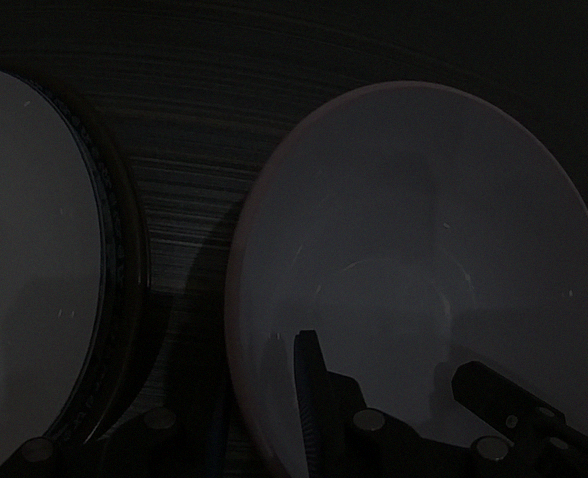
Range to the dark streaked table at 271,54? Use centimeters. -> 21.0 cm
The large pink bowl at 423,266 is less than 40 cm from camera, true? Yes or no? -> Yes
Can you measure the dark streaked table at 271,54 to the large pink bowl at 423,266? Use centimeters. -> 13.7 cm
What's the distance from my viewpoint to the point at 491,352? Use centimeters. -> 16.3 cm
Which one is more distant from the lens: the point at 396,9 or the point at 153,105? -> The point at 396,9
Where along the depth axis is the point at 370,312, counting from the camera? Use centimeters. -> 17.0 cm
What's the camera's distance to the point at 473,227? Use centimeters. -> 17.2 cm
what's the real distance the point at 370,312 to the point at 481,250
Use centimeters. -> 5.8 cm
